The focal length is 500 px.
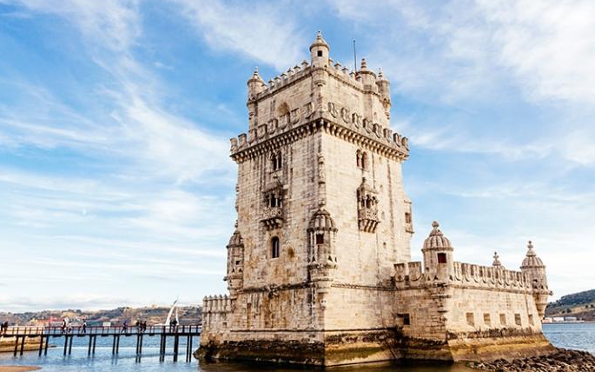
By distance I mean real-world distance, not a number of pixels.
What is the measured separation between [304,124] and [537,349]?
25341mm

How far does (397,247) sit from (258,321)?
11.5 m

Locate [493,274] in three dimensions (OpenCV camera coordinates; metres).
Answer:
(15.15, 6.79, 38.13)

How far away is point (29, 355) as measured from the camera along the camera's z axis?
53.5 meters

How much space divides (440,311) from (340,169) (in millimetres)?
11549

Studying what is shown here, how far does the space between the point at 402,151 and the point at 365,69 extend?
23.9 feet

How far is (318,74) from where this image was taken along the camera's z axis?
35.3 m

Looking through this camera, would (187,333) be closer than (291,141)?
No

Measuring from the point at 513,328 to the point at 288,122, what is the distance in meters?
23.4

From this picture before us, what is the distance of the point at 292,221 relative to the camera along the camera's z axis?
34397mm

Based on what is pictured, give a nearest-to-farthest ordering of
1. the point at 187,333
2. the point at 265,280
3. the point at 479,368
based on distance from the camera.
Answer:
the point at 479,368, the point at 265,280, the point at 187,333

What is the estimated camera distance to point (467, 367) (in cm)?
3012

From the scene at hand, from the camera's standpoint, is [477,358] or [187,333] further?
[187,333]

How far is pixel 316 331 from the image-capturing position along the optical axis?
99.9 feet

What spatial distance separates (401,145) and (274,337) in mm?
17858

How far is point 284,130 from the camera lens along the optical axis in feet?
119

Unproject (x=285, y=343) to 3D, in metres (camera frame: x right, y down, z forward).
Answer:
(-0.76, 10.10, 32.13)

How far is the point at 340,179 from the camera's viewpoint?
34.4 m

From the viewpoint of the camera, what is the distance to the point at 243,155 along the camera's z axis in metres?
39.5

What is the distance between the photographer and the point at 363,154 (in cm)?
3693

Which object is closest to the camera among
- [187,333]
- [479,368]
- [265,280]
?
[479,368]

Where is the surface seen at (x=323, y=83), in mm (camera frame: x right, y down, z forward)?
(1845, -7200, 35014)
